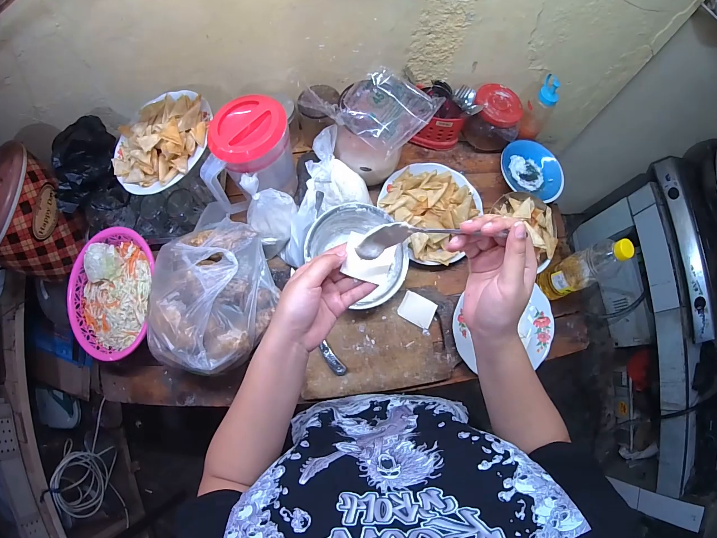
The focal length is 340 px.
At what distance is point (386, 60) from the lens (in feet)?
1.840

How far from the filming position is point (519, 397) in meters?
0.314

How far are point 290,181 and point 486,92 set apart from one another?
0.441m

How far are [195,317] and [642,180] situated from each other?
153.1 centimetres

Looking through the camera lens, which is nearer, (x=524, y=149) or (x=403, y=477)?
(x=403, y=477)

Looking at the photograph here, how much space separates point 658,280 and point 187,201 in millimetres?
1535

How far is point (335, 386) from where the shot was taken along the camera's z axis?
59.1cm

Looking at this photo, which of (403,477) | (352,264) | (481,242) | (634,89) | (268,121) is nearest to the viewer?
(403,477)

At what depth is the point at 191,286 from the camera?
0.477 m

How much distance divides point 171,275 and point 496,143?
69.3 cm

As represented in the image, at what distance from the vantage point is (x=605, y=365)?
1.401 metres

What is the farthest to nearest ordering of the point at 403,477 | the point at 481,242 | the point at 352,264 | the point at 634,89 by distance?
the point at 634,89 > the point at 352,264 > the point at 481,242 > the point at 403,477

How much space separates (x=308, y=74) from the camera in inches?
23.68

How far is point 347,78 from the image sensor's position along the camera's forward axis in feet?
2.005

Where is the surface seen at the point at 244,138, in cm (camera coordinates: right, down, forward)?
(-17.7, -19.4, 47.5)

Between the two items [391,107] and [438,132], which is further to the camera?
[438,132]

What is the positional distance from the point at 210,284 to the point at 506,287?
0.400 m

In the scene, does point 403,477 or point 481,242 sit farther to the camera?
point 481,242

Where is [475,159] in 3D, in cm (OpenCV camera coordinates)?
(26.5, -25.0, 72.4)

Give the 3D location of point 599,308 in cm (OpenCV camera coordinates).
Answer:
(121.2, 22.1, 142.4)

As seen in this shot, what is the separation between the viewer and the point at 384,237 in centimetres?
32.7

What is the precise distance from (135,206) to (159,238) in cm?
9.3

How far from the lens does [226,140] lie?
468 mm
